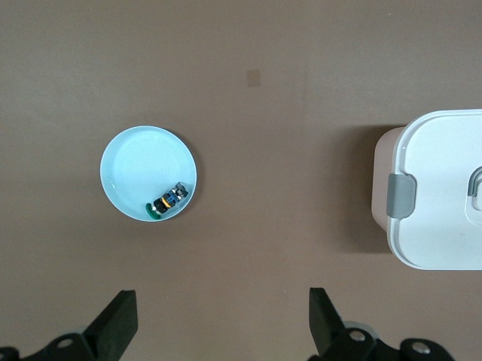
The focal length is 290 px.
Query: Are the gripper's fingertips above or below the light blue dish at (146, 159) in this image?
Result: Below.
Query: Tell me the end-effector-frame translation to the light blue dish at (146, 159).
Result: 7.0 inches to the left, 2.9 inches up, 16.0 inches forward.
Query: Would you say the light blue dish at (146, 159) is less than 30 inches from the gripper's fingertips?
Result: Yes.
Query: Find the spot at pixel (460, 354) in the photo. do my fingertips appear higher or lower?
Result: Higher.
